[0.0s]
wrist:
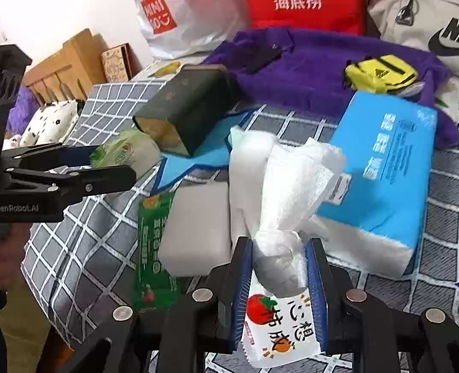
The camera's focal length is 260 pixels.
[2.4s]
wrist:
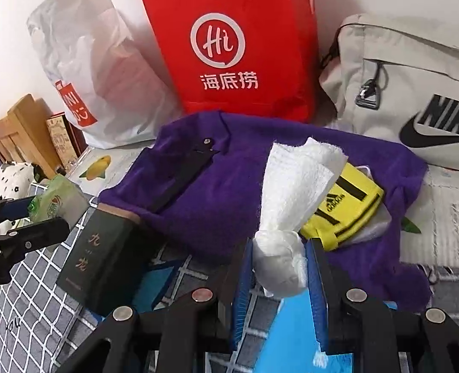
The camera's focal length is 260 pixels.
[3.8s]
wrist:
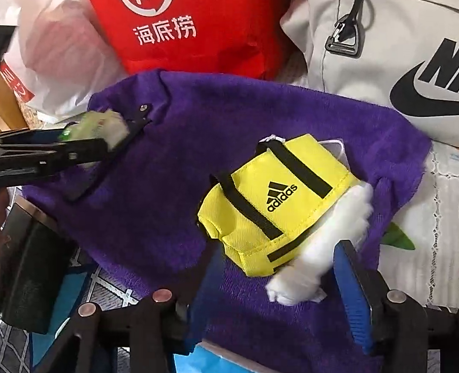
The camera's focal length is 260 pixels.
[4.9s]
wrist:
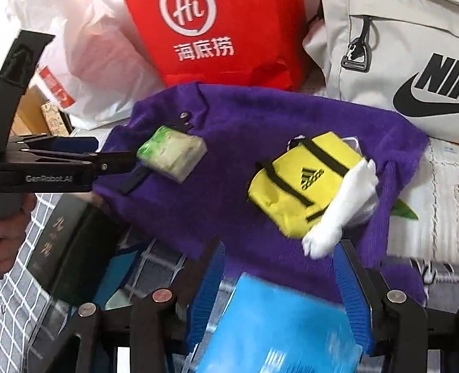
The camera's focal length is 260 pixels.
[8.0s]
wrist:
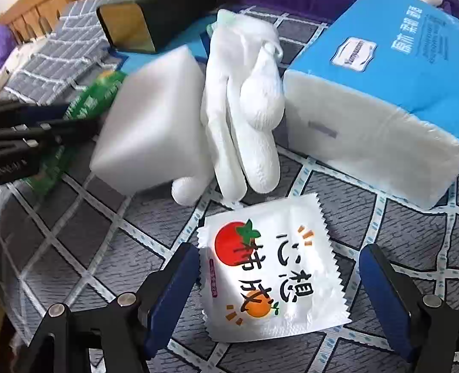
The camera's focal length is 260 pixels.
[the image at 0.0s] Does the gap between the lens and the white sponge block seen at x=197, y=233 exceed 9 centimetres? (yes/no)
Yes

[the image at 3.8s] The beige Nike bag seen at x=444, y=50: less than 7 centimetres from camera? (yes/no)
No

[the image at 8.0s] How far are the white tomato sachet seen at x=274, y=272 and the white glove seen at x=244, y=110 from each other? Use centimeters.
Just about 7.1 centimetres.

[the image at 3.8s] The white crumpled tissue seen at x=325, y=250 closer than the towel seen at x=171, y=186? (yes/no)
Yes

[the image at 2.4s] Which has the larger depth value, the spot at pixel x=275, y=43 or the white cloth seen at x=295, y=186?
The spot at pixel x=275, y=43, by depth.

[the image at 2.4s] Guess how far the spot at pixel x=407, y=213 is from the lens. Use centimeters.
24.5 centimetres or so.

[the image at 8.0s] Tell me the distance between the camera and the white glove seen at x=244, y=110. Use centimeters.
The camera is 11.1 centimetres from the white glove seen at x=244, y=110.

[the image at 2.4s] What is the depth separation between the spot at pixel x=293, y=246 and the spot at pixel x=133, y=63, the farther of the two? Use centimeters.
Just about 28.6 centimetres.

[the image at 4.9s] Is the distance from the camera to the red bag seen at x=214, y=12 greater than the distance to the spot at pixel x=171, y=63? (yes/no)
No

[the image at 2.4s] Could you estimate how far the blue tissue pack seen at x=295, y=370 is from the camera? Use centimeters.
That's 14.2 centimetres.

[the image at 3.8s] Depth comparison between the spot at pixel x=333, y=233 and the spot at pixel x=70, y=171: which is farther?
That's the spot at pixel x=70, y=171.

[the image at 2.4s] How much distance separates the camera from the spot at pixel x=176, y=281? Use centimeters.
Estimated at 27.6 centimetres.

